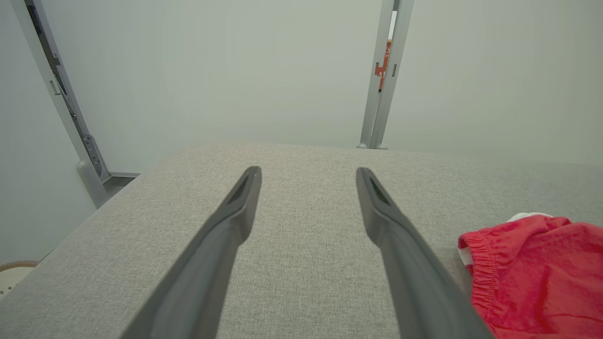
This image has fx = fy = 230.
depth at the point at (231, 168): 38.2 cm.
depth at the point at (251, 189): 9.0 cm.
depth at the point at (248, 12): 62.0 cm.
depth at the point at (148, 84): 72.4 cm.
